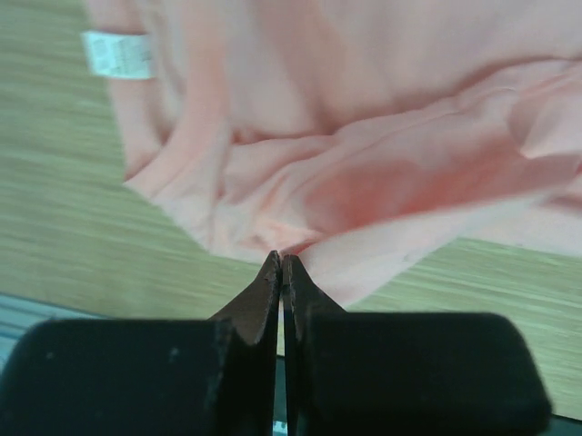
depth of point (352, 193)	24.3 cm
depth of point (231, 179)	25.5 cm
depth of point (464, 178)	22.5 cm
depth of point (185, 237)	29.3 cm
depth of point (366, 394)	3.1 cm
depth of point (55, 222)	30.6 cm
